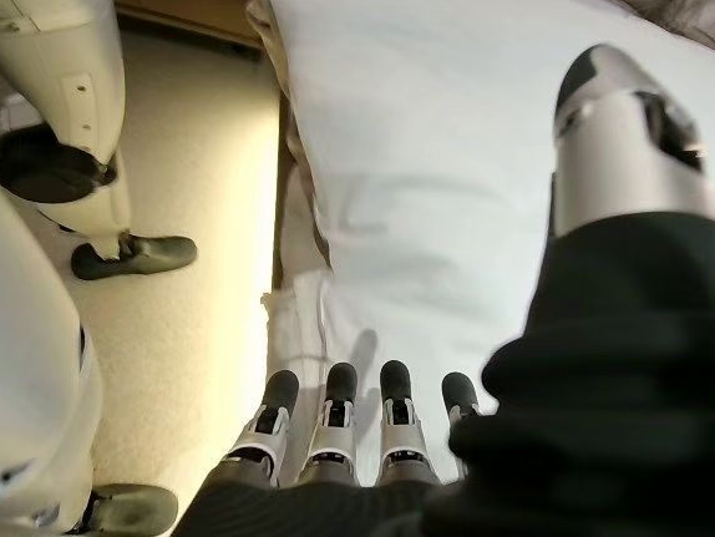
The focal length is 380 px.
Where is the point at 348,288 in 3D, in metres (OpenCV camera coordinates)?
(-0.007, 0.018, 0.332)

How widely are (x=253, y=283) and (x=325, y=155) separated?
0.355 m

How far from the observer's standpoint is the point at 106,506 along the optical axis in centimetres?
49.0

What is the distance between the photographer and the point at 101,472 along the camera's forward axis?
51.5 centimetres

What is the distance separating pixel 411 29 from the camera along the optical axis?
0.456 m

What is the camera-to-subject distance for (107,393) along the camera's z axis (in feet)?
1.833

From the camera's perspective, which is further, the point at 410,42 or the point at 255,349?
the point at 255,349

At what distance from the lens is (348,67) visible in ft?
1.401

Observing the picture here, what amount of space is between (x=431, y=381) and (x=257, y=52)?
3.076 feet

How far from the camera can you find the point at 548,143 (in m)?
0.411

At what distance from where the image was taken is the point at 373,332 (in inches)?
12.16

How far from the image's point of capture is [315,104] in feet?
1.371

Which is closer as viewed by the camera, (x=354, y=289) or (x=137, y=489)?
(x=354, y=289)

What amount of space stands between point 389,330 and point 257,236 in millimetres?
488

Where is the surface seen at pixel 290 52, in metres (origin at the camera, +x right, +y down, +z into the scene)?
(-0.074, -0.243, 0.443)

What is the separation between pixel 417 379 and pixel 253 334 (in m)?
0.424

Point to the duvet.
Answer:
(446,167)
